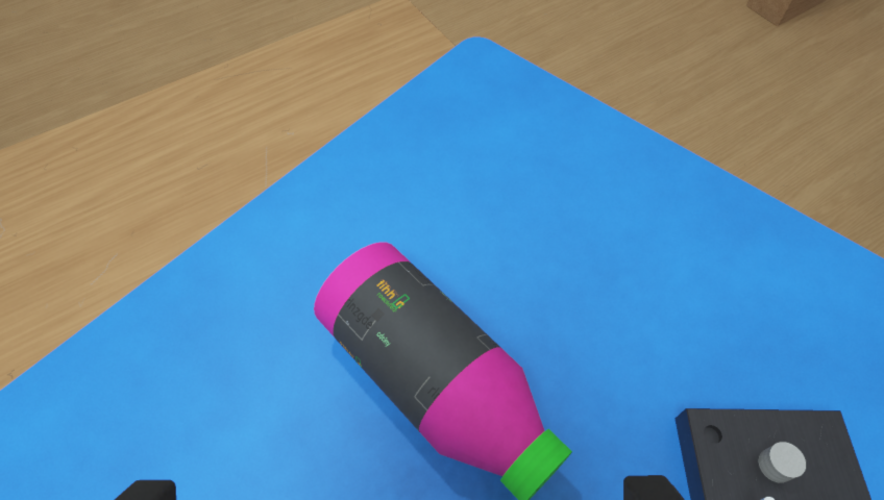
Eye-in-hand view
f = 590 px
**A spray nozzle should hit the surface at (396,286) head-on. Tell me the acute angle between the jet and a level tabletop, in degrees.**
79

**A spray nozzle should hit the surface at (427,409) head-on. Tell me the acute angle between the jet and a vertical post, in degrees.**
52

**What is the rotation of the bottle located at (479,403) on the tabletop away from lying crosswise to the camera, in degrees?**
47

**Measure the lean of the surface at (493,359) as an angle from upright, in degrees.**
58

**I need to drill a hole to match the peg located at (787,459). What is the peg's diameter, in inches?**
0.6

